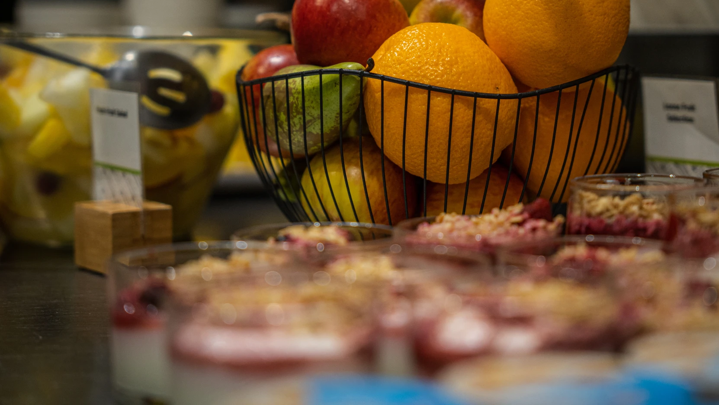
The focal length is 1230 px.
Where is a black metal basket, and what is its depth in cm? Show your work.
Position in the image: (350, 158)
Edge pixels: (247, 145), (629, 135)
Size in pixels = sqrt((629 - 247)^2 + (145 - 135)^2) = 382 px
Real size: about 20.9 cm
Depth = focal length * real size / size in pixels = 1230 * 20.9 / 382 = 67.3 cm
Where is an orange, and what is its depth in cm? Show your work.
Position in the image: (441, 134)
Edge pixels: (409, 26), (471, 177)
Size in pixels = sqrt((471 - 409)^2 + (177 - 26)^2) = 163 px
Real size: about 8.5 cm
Depth = focal length * real size / size in pixels = 1230 * 8.5 / 163 = 64.1 cm
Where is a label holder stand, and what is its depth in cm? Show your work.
Position in the image: (116, 187)
Edge pixels: (104, 272), (116, 91)
Size in pixels = sqrt((116 - 104)^2 + (272 - 91)^2) = 181 px
Real size: about 11.2 cm
Depth = focal length * real size / size in pixels = 1230 * 11.2 / 181 = 76.1 cm
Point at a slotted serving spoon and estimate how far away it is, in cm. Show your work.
Position in the image: (154, 81)
Edge pixels: (4, 41), (208, 104)
Size in pixels = sqrt((208 - 4)^2 + (104 - 41)^2) = 214 px
Real size: about 13.9 cm
Depth = focal length * real size / size in pixels = 1230 * 13.9 / 214 = 79.9 cm
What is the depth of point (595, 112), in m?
0.688
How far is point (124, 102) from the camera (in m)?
0.755
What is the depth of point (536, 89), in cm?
67.7
